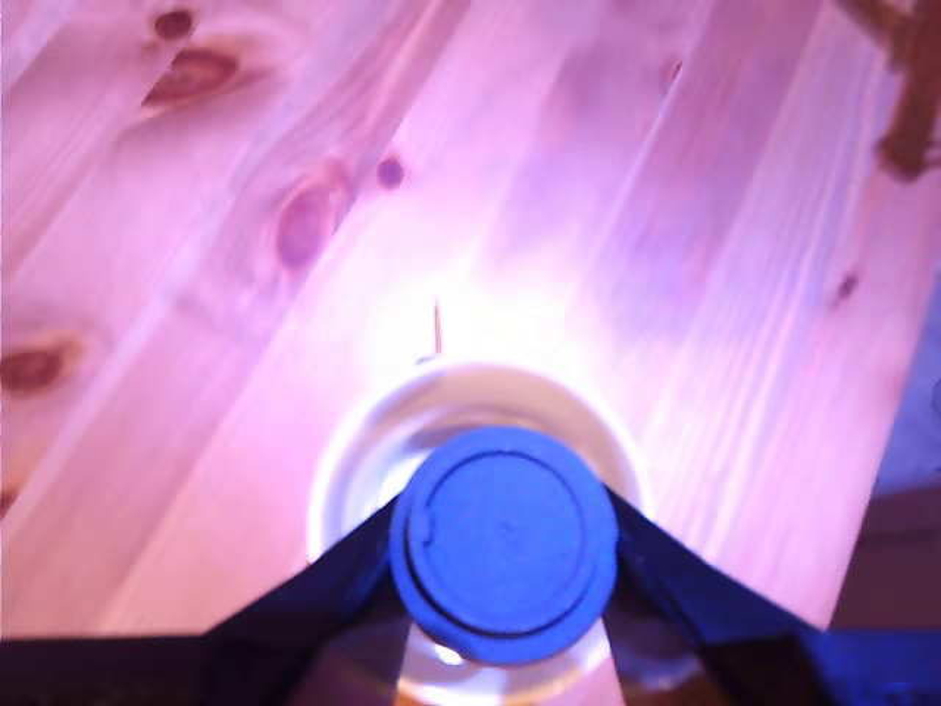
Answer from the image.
In this picture, how far from the camera is the coffee capsules @ (505, 543)? Report lengths in cm.
Answer: 9.7 cm
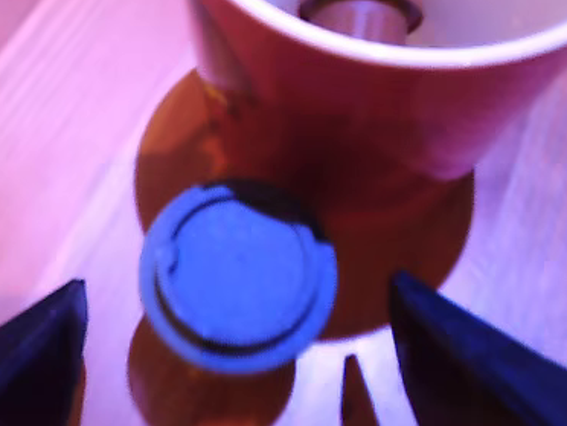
In this picture, how far from the camera is the capsule @ (237, 274)? Report lengths in cm.
Answer: 12.4 cm
